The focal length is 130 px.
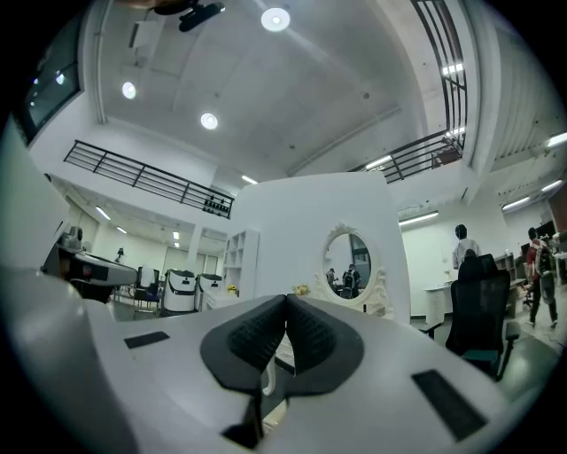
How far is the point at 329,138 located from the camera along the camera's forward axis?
4915mm

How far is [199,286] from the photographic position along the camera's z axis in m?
2.654

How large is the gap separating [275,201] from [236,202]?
228.2 centimetres

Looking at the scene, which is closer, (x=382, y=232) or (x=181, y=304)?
(x=382, y=232)

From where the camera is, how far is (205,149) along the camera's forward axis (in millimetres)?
4510

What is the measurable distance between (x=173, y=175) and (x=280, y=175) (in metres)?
4.684

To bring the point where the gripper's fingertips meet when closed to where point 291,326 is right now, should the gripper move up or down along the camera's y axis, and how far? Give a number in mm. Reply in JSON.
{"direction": "down", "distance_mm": 28}

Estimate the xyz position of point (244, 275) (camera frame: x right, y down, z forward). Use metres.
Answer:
(-0.691, 0.812, 2.085)

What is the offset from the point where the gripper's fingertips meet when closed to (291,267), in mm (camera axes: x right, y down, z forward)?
(68, 459, 1514)

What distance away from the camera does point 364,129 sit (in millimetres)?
4230

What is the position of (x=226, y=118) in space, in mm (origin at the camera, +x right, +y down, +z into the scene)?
(-2105, -3797, 3758)

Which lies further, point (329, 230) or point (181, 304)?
point (181, 304)

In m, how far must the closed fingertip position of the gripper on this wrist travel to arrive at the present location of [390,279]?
1.121

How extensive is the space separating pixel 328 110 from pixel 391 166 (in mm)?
3091

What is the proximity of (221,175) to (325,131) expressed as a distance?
4808mm

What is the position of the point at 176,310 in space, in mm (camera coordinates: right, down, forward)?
(-2196, 1704, 1983)

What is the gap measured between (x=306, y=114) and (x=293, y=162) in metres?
2.258

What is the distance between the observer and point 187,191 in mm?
3691

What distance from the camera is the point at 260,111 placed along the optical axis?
376.7 cm

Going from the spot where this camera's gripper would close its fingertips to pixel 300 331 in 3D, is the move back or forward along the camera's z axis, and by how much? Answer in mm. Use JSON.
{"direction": "back", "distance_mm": 25}

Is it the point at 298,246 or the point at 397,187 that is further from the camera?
the point at 397,187

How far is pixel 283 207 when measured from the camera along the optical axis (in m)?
2.107

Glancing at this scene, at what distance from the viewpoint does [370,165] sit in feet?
10.410

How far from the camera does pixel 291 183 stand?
84.97 inches

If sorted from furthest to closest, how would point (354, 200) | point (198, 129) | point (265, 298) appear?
point (198, 129), point (354, 200), point (265, 298)

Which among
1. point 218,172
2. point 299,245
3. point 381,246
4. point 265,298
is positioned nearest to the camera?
point 265,298

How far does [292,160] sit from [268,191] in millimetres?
4047
